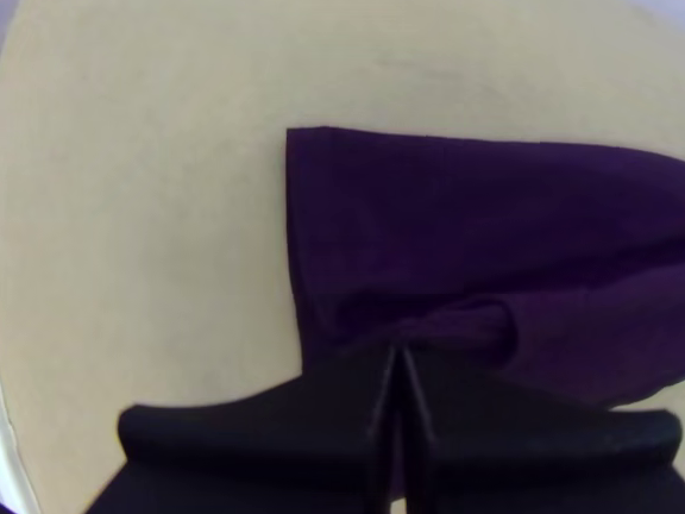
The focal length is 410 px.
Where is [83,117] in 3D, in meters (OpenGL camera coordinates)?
(-0.162, 0.082, -0.205)

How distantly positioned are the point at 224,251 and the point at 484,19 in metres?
0.245

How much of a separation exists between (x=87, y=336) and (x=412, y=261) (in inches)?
7.48

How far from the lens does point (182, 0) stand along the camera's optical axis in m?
0.220

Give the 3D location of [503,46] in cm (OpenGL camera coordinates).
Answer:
(11.5, 15.6, -25.8)

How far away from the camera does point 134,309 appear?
0.206 meters

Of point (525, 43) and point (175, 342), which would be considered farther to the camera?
point (525, 43)

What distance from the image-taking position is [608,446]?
0.037m

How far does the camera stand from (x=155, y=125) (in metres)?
0.213

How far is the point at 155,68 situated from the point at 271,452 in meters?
0.245

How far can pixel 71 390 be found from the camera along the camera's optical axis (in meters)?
0.194

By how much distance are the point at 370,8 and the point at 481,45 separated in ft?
0.276

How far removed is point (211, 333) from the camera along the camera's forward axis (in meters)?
0.212

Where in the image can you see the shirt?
(569, 210)

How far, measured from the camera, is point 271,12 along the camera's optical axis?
23.0cm

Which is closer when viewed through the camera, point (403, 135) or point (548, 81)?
point (403, 135)

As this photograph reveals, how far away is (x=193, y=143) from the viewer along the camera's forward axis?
0.712ft
